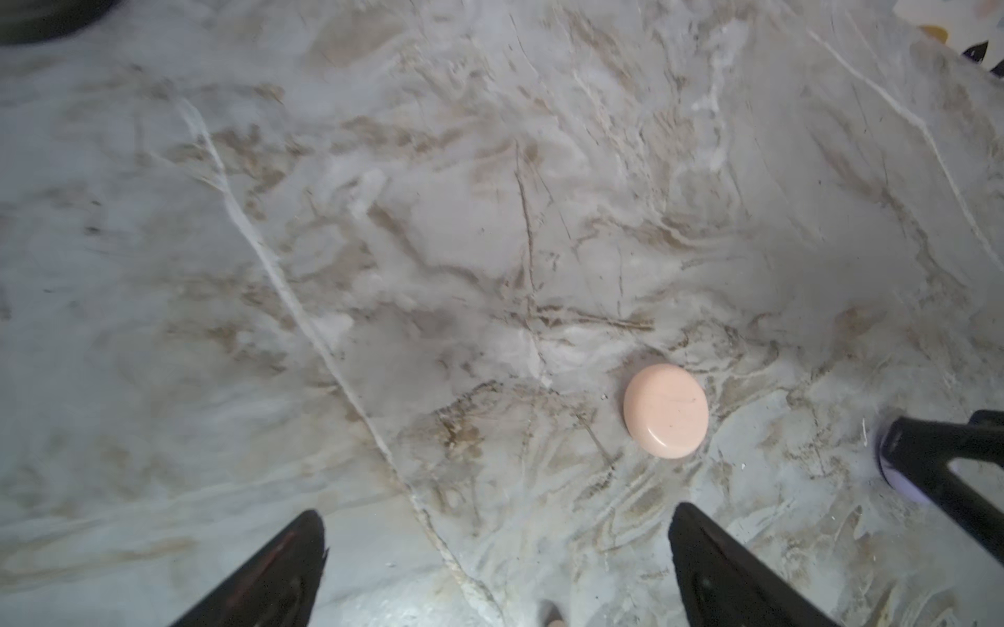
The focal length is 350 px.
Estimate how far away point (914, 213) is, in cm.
30.5
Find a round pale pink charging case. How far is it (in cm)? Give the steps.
Location: (664, 395)
Opposite edges: (624, 418), (707, 404)
Apparent size = sqrt((707 - 624)**2 + (418 - 404)**2) = 84 px
Physical size ~ 5.0 cm
Distance = focal length * physical size / apparent size = 350 * 5.0 / 84 = 20.8 cm
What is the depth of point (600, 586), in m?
0.19
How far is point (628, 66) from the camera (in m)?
0.26
